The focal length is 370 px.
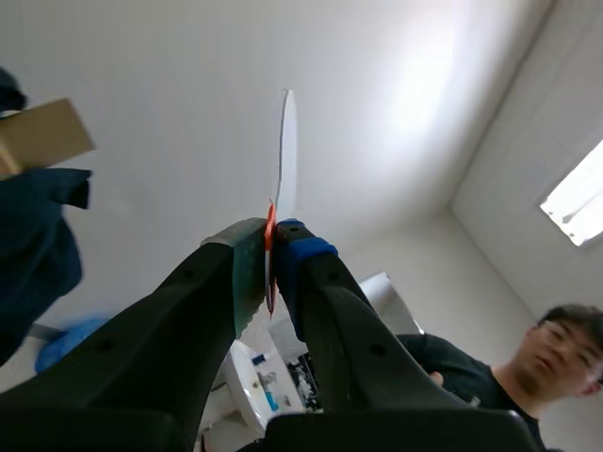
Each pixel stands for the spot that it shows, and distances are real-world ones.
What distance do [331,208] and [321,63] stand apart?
0.851 metres

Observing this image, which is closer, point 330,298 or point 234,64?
point 330,298

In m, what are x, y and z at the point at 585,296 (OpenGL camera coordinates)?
(1.341, -0.350, -1.753)

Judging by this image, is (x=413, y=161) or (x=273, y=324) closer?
(x=413, y=161)

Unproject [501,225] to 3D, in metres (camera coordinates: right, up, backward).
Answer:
(1.118, -0.011, -2.109)

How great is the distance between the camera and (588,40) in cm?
121.6

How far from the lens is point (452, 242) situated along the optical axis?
2.540 m

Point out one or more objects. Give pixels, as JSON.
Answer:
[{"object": "thin white strip", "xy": [285, 152]}]

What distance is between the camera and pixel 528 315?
7.596 ft

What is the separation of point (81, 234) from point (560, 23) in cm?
183.3

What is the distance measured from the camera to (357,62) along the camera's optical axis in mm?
1155

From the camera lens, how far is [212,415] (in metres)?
2.240

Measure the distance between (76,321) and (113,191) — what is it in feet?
2.845

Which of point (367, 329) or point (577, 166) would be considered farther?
point (577, 166)

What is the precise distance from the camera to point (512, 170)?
5.976ft

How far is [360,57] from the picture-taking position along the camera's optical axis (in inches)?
44.92

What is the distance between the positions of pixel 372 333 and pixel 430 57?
139.4 centimetres

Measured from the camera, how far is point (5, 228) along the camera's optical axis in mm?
450
